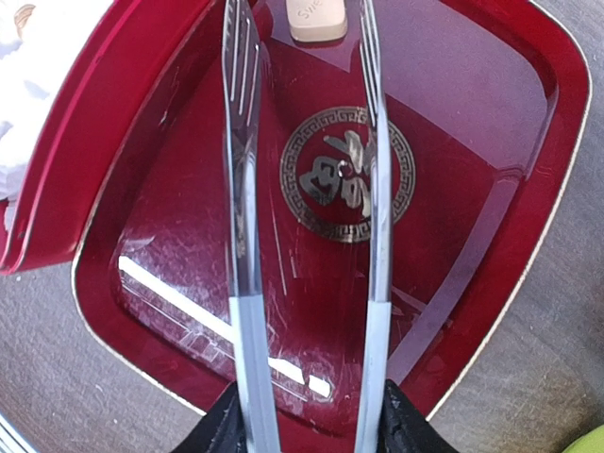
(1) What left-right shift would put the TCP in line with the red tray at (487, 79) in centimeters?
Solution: right 8.2
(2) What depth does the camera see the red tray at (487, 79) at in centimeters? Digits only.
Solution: 12.3
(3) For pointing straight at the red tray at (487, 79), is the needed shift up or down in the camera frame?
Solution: up
